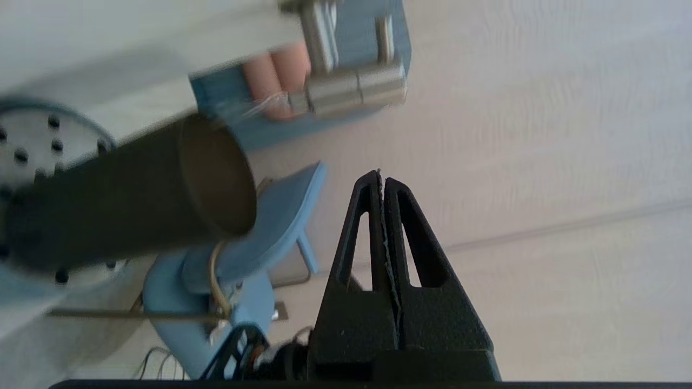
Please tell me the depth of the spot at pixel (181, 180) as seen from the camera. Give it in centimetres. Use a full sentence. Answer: The picture puts the spot at pixel (181, 180) at a depth of 17 cm.
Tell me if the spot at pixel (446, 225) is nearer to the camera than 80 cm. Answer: Nope.
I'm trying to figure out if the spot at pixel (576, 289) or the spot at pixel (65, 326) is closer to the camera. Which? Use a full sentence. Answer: Of the spot at pixel (576, 289) and the spot at pixel (65, 326), the shallower in depth is the spot at pixel (65, 326).
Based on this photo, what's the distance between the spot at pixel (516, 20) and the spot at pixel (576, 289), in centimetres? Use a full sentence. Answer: Going straight from the spot at pixel (516, 20) to the spot at pixel (576, 289) covers 97 cm.
